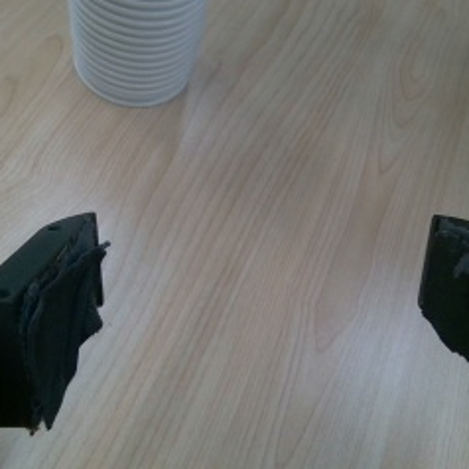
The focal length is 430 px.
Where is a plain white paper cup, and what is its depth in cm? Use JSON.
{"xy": [136, 32], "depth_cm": 20.9}
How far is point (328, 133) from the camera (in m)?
0.283
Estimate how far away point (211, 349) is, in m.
0.209
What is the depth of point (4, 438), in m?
0.176
